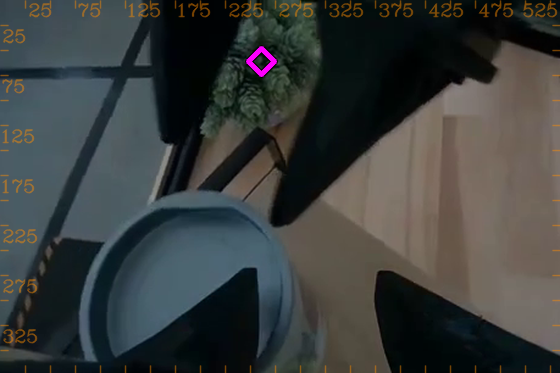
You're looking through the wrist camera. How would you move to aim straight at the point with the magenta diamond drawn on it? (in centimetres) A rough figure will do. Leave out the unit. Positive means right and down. (-3, -7)
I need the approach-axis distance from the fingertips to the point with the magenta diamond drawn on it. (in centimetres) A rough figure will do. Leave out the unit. 25
